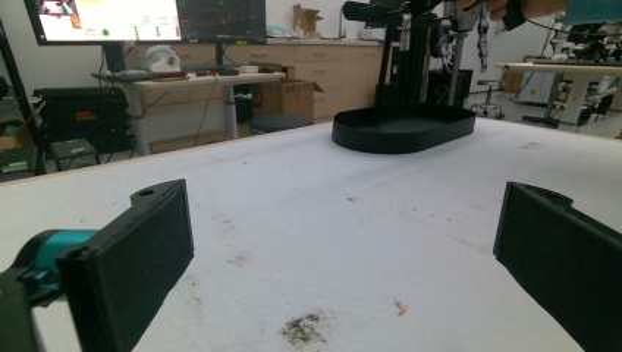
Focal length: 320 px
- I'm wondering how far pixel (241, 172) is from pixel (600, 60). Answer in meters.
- approx. 2.365 meters
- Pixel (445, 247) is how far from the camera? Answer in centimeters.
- approx. 23.5 centimeters
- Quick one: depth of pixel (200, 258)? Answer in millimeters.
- approx. 219 millimeters
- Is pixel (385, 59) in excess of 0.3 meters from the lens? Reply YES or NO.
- YES
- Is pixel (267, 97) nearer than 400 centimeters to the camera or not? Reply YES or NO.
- YES
